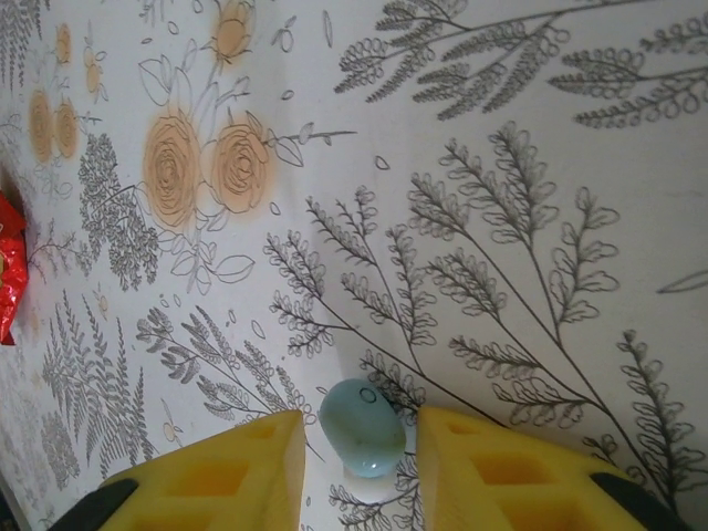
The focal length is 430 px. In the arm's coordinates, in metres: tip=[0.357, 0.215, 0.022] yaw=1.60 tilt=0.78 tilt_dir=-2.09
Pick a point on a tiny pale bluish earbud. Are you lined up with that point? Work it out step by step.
Tiny pale bluish earbud: at (362, 426)
Going straight down, the gripper lands at: (362, 429)
Gap right in the picture ≈ 0.000 m
Gap up in the picture ≈ 0.001 m
Picture right, in the arm's axes = (cos(yaw), sin(yaw)) = (cos(1.60), sin(1.60)) = (-0.029, 1.000)
Picture up, in the arm's axes = (-sin(yaw), cos(yaw)) = (-1.000, -0.029)
Move = gap right × picture right + gap up × picture up = 0.000 × (-0.029, 1.000) + 0.001 × (-1.000, -0.029) = (-0.001, 0.000) m
Target = tip + move = (0.357, 0.215) + (-0.001, 0.000) = (0.356, 0.215) m
Length of the move = √((-0.001)² + 0.000²) = 0.001 m
Lined up (within 0.02 m)? 0.001 < 0.02, so yes
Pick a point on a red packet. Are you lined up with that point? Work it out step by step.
Red packet: at (13, 279)
Going straight down, the gripper lands at: (362, 429)
Gap right in the picture ≈ -0.292 m
Gap up in the picture ≈ 0.020 m
Picture right, in the arm's axes = (cos(yaw), sin(yaw)) = (cos(1.60), sin(1.60)) = (-0.029, 1.000)
Picture up, in the arm's axes = (-sin(yaw), cos(yaw)) = (-1.000, -0.029)
Move = gap right × picture right + gap up × picture up = -0.292 × (-0.029, 1.000) + 0.020 × (-1.000, -0.029) = (-0.012, -0.293) m
Target = tip + move = (0.357, 0.215) + (-0.012, -0.293) = (0.345, -0.078) m
Length of the move = √((-0.012)² + (-0.293)²) = 0.293 m
Lined up (within 0.02 m)? 0.293 ≥ 0.02, so no
